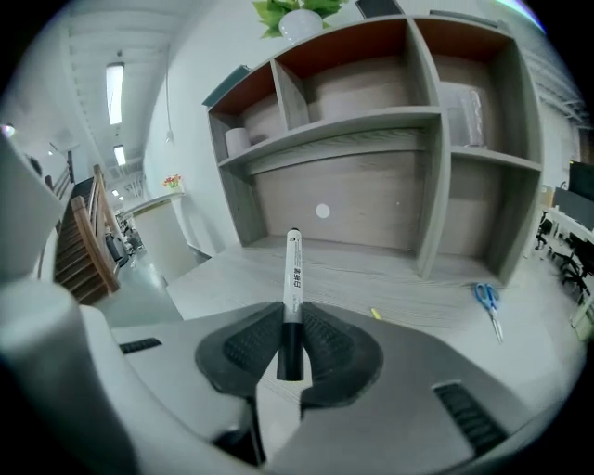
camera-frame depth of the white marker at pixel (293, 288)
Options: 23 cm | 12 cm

12 cm

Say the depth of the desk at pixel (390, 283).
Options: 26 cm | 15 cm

26 cm

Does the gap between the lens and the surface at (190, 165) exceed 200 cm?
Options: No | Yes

No

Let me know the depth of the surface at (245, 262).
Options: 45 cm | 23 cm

45 cm

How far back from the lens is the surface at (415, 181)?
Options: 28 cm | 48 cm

28 cm

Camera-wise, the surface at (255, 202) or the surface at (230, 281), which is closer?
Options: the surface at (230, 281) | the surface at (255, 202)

the surface at (230, 281)

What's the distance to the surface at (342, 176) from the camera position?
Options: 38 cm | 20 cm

38 cm

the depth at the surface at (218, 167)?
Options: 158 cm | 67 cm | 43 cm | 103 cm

43 cm

